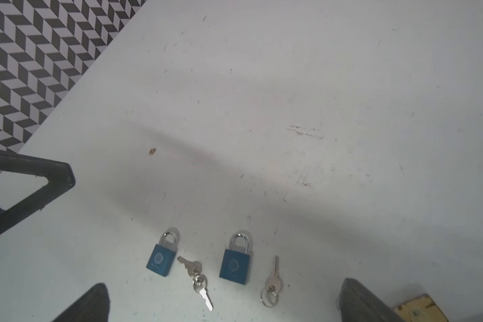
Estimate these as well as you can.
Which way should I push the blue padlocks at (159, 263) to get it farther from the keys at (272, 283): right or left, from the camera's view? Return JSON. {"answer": "left"}
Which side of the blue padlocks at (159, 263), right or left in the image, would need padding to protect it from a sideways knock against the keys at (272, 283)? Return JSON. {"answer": "right"}
